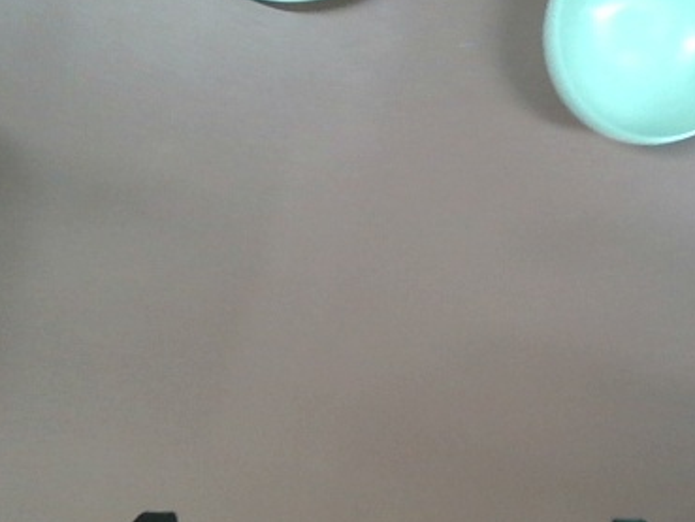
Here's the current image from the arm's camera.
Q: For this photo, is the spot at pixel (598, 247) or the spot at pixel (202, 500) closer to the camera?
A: The spot at pixel (598, 247).
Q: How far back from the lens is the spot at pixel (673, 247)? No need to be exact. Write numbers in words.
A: Five hundred four millimetres.
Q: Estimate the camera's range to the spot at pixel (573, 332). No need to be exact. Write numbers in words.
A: Five hundred twenty-eight millimetres.
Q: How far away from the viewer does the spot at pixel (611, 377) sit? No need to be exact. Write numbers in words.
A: Five hundred thirty millimetres.
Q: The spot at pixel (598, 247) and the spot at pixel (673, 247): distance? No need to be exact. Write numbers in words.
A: Fifty-five millimetres.
